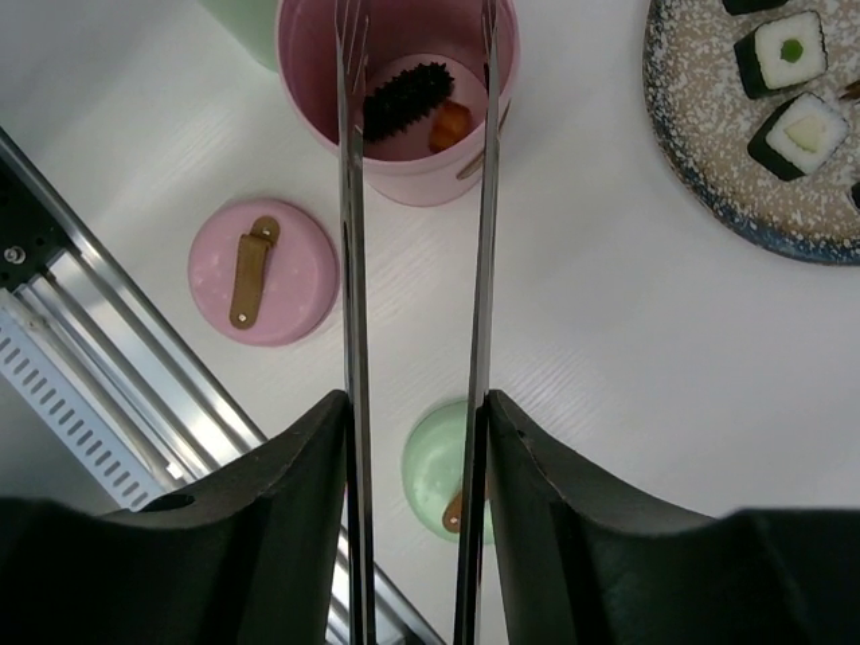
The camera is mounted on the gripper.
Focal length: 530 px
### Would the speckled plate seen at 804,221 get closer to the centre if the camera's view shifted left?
No

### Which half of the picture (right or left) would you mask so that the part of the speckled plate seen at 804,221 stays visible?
Left

